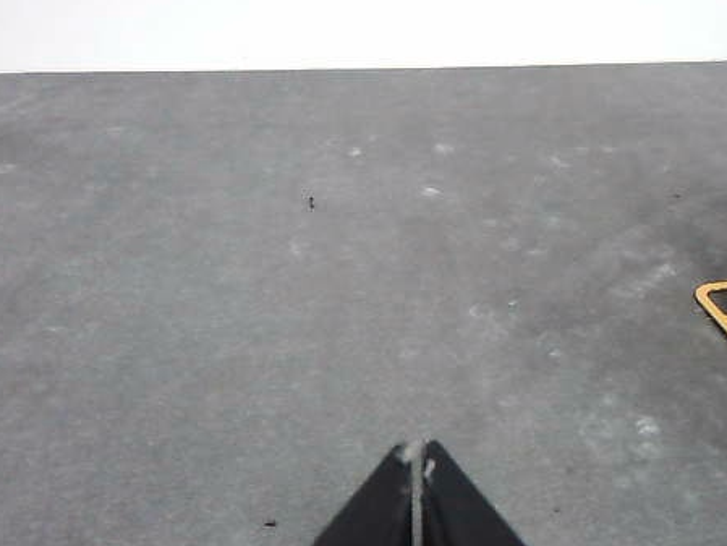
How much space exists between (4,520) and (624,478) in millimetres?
220

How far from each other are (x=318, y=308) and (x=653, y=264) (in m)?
0.184

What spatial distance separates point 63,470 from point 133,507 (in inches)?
1.40

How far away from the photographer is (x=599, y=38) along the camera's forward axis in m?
0.691

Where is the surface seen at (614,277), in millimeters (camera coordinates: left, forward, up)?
(-133, 382, -3)

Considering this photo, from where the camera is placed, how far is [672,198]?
1.505ft

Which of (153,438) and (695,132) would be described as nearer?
(153,438)

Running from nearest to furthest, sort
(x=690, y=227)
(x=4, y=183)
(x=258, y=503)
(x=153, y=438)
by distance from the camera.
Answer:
1. (x=258, y=503)
2. (x=153, y=438)
3. (x=690, y=227)
4. (x=4, y=183)

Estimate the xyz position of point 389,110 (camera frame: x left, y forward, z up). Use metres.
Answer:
(-0.021, 0.602, 0.132)

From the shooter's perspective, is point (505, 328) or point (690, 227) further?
point (690, 227)

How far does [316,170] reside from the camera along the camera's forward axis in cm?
50.5

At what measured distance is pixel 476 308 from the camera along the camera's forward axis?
36.1cm

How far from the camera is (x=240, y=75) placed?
688 mm

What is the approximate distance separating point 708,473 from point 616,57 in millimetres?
532

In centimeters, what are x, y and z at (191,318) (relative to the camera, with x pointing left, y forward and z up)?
(8.2, 36.1, -2.2)

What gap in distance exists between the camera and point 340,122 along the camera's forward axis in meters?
0.582

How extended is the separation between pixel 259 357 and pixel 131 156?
10.16 inches

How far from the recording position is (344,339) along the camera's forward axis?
0.344 metres

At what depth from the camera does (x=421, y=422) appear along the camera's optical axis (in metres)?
0.295

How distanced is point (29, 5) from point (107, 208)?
0.305m

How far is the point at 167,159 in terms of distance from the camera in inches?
20.67

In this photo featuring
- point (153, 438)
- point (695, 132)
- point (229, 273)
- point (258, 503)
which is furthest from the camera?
point (695, 132)

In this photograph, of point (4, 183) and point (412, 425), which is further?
point (4, 183)
